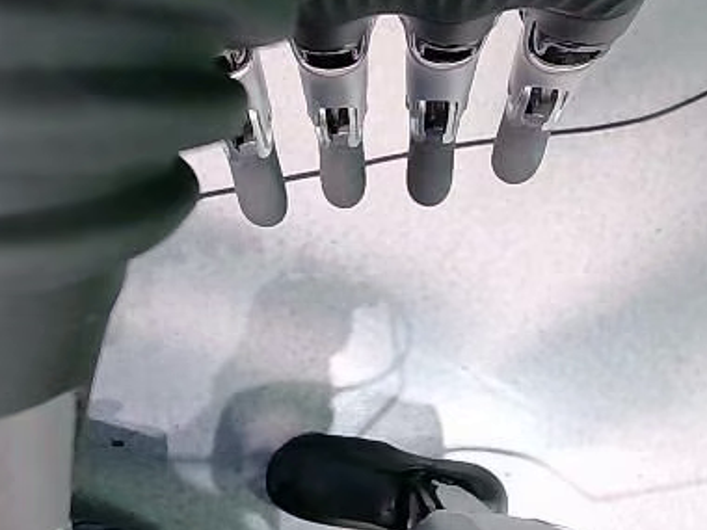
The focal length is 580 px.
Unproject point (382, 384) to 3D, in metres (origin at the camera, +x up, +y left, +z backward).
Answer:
(-0.099, -0.024, -0.480)

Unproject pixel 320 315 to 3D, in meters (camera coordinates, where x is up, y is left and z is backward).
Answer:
(-0.043, 0.028, -0.492)

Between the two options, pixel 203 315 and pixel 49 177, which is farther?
pixel 203 315

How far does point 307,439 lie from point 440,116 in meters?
0.345

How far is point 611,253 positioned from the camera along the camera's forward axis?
0.493 m

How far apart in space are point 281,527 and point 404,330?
18.9 centimetres

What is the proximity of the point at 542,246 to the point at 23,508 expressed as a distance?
0.479 metres

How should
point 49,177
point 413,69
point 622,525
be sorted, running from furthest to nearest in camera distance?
point 622,525 > point 413,69 > point 49,177

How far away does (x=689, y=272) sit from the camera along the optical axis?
48.9 centimetres

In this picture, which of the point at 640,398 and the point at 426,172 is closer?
the point at 426,172

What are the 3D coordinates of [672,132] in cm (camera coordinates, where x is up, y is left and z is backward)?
(11.2, -27.3, -50.8)

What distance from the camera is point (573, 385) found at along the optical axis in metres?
0.477

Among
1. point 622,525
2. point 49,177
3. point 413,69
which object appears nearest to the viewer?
point 49,177

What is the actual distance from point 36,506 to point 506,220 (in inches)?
18.62

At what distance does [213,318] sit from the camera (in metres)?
0.488

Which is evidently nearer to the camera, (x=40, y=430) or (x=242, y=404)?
(x=40, y=430)

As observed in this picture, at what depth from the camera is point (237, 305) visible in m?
0.492

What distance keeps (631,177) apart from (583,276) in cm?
9.4

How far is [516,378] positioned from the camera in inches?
18.85

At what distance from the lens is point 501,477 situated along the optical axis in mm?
467

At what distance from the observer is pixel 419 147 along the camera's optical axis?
6.73 inches

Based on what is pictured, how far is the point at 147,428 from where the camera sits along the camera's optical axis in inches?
18.24

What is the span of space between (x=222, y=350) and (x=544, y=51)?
1.334 feet
